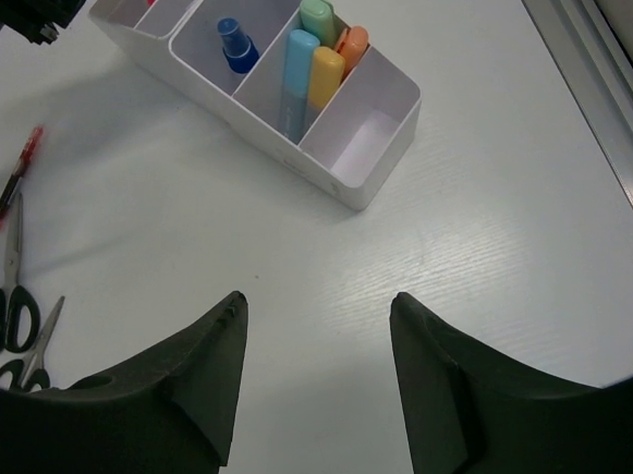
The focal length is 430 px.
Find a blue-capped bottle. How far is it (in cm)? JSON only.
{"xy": [242, 55], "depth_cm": 29.3}
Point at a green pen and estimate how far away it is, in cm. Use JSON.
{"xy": [316, 13], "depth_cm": 28.3}
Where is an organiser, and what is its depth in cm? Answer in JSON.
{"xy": [351, 149], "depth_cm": 37.9}
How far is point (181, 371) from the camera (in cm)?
8.1
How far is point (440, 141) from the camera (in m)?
0.376
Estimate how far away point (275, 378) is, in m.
0.353
